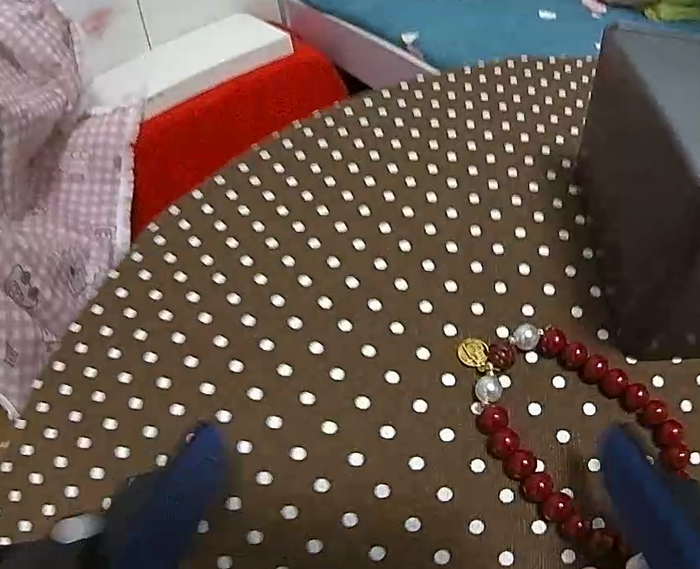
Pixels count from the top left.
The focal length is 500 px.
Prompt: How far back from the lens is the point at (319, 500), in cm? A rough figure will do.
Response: 12 centimetres.

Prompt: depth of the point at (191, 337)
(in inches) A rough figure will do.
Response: 6 inches.

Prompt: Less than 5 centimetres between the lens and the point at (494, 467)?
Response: No.

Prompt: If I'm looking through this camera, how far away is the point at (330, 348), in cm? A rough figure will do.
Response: 15 centimetres.

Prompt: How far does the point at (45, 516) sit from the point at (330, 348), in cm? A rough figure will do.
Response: 11 centimetres.

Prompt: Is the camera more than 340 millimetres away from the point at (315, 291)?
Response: No.

